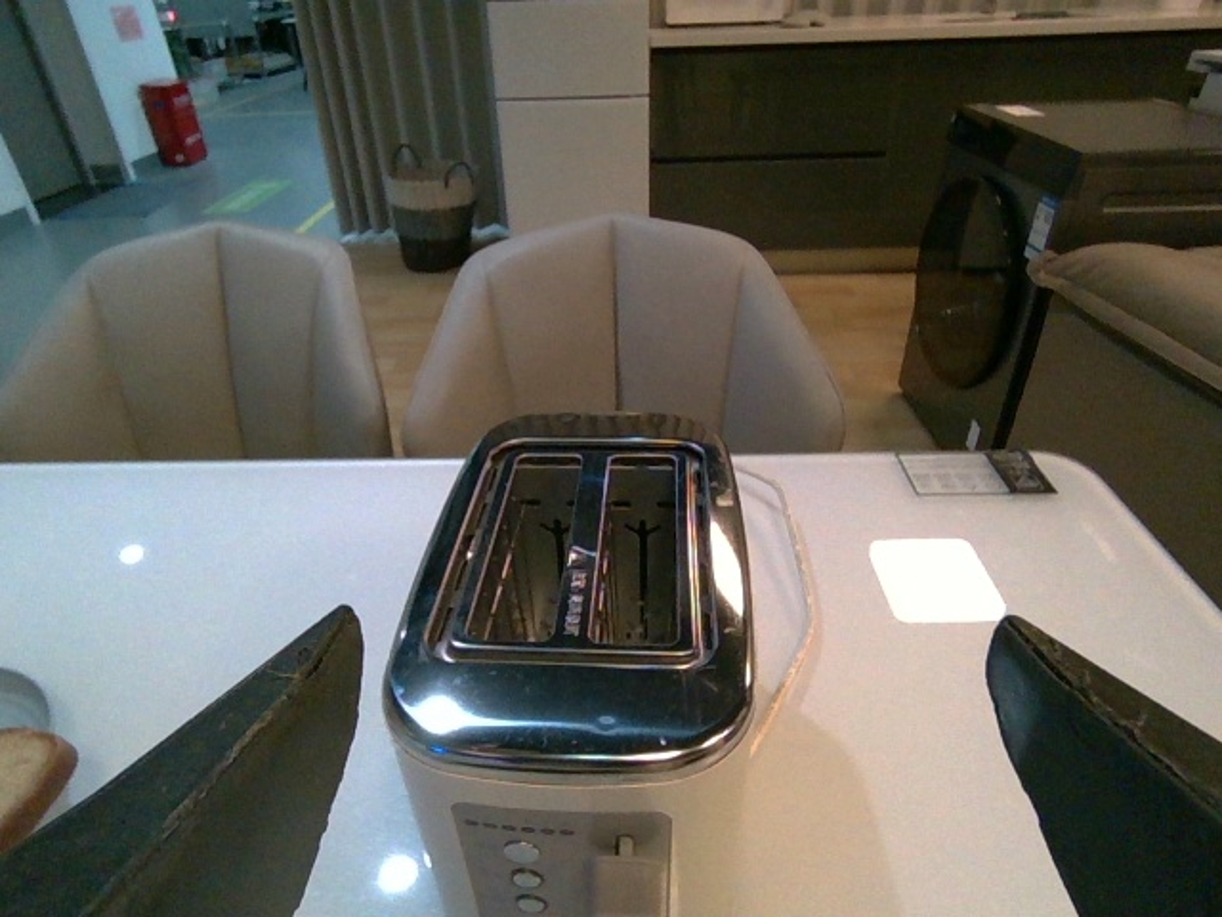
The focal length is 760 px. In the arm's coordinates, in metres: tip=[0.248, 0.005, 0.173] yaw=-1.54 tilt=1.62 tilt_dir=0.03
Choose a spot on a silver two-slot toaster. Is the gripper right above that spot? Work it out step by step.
Silver two-slot toaster: at (575, 652)
Where the gripper would land: below the image
Gap right in the image ≈ -0.028 m
Gap up in the image ≈ 0.160 m
Image right, in the arm's axes = (cos(yaw), sin(yaw)) = (cos(-1.54), sin(-1.54)) = (0.031, -1.000)
Image up, in the arm's axes = (-sin(yaw), cos(yaw)) = (1.000, 0.031)
Move = gap right * image right + gap up * image up = -0.028 * (0.031, -1.000) + 0.160 * (1.000, 0.031) = (0.159, 0.033) m
Goal = tip + move = (0.248, 0.005) + (0.159, 0.033) = (0.407, 0.038) m
Distance to move = sqrt(0.159^2 + 0.033^2) = 0.162 m
Lined up (within 0.02 m)? 0.162 >= 0.02, so no
